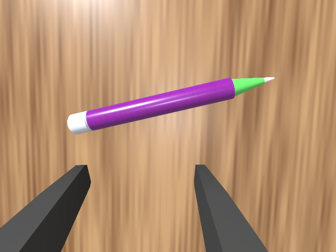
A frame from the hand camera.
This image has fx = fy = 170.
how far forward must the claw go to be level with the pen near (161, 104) 0.3 inches
